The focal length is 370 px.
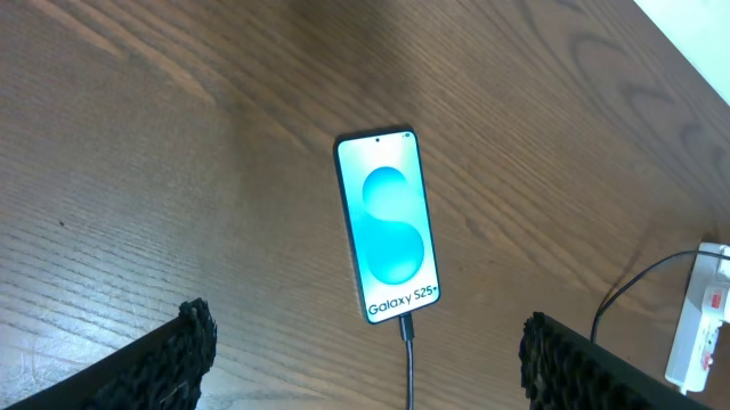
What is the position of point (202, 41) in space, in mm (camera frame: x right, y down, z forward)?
(-116, -115, 257)

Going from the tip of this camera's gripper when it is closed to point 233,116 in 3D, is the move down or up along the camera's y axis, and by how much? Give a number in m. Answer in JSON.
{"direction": "up", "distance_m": 0.098}

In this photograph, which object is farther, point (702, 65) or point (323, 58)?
point (702, 65)

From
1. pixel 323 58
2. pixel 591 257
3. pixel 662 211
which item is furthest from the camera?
pixel 662 211

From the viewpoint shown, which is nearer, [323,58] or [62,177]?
[62,177]

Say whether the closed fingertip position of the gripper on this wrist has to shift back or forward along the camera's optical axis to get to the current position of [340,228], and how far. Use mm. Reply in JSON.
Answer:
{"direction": "forward", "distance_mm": 209}

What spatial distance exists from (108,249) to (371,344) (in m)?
0.210

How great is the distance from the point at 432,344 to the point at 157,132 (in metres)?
0.288

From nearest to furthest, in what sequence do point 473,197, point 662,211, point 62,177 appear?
point 62,177 → point 473,197 → point 662,211

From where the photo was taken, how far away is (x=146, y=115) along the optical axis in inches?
9.65

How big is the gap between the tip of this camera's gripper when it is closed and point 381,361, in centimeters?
25.2

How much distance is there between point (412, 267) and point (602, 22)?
0.371 meters

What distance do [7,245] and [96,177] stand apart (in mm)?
61

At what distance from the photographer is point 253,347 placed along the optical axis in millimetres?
280

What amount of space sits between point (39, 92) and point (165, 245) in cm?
11.7

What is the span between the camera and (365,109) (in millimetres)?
309

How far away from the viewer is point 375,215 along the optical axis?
30.7 cm

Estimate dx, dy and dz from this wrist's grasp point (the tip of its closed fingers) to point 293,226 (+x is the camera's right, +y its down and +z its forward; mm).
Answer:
(-57, -18, 193)

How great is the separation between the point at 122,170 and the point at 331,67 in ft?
0.548

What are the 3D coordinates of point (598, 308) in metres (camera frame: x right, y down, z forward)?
(0.278, 0.124, 0.443)

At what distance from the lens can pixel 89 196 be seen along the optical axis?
0.767 feet

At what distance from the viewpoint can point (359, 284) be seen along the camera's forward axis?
0.310m

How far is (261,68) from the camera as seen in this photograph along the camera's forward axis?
0.899ft

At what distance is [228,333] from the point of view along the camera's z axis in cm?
27.2

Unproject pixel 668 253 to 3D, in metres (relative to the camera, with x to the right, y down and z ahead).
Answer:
(0.412, 0.066, 0.502)

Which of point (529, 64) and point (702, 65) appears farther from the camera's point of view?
point (702, 65)

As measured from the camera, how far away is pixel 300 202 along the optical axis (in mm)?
290
